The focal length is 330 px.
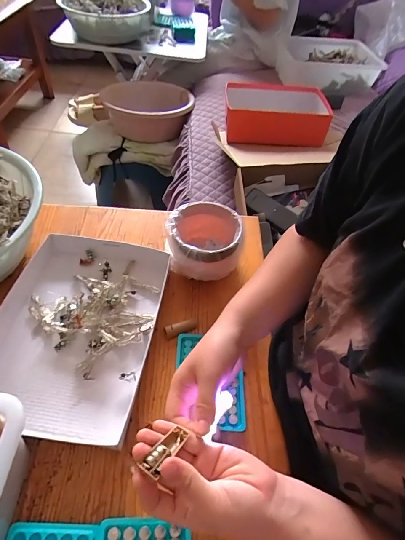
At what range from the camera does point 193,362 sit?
0.342m

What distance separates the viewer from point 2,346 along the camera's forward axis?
1.502 feet

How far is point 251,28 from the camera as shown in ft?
4.558

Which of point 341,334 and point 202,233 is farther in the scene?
point 202,233

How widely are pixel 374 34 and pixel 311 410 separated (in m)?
2.071

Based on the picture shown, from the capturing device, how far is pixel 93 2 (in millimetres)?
1206

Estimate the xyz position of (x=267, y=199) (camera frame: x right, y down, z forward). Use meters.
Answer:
(0.150, -0.162, 0.751)

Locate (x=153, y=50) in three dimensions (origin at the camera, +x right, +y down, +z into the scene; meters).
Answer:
(-0.204, -0.907, 1.345)

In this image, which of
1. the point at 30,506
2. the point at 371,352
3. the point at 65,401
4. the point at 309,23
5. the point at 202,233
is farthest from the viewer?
the point at 309,23

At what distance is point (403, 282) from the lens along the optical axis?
241 millimetres

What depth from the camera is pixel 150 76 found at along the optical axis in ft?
4.967

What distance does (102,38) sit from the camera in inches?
48.13

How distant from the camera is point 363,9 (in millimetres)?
1779

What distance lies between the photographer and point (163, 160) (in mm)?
1230

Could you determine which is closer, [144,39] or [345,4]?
[144,39]

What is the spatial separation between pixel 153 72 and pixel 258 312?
1.514 metres

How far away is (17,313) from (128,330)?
169 mm

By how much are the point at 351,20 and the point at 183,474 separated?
2303mm

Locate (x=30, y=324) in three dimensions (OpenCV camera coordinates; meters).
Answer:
(-0.257, 0.081, 0.487)

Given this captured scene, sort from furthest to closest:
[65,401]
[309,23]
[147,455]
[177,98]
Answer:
[309,23], [177,98], [65,401], [147,455]

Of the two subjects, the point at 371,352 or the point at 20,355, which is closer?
the point at 371,352

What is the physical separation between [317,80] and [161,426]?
139.1cm

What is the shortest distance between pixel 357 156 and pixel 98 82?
242.7 cm
